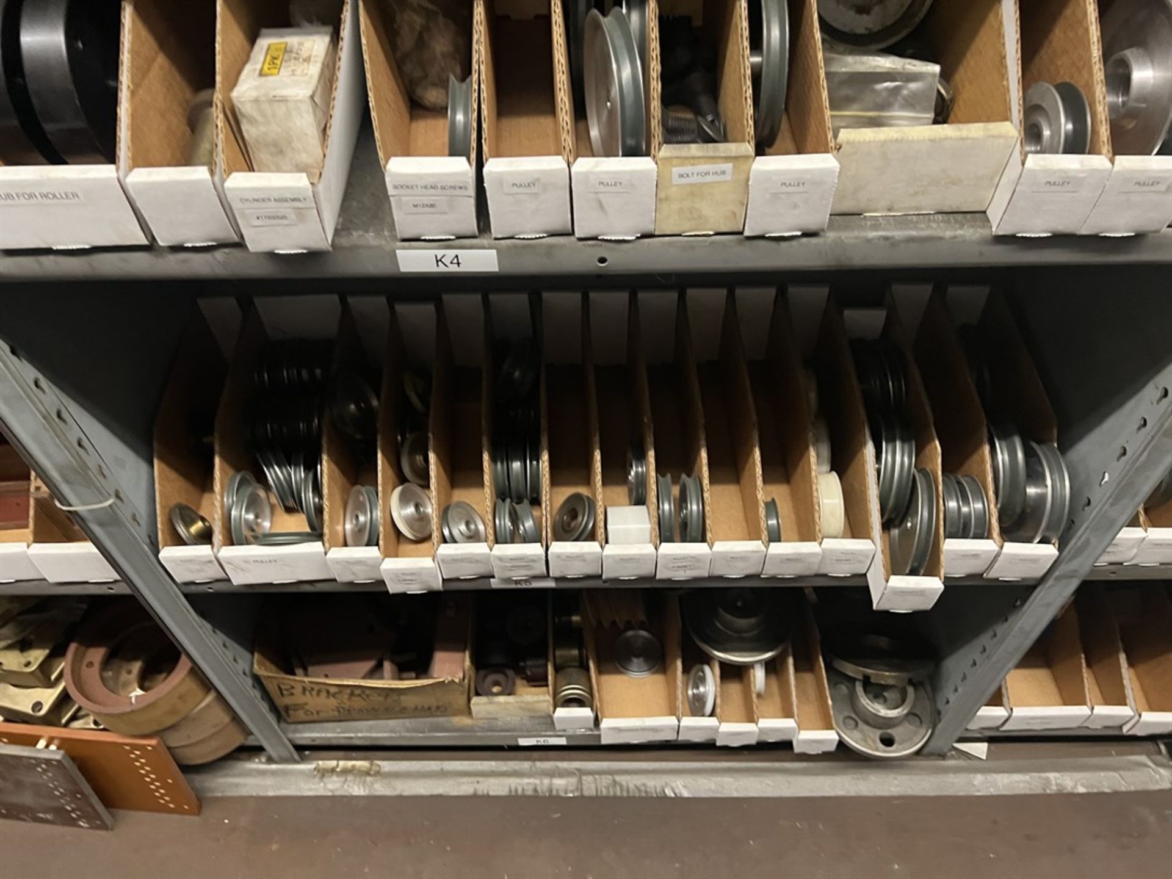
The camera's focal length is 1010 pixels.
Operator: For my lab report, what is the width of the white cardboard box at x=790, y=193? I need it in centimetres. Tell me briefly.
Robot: About 6 centimeters, judging by the image.
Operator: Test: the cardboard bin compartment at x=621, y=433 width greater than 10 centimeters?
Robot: No
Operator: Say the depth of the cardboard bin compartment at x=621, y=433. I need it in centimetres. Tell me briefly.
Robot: Close to 113 centimeters.
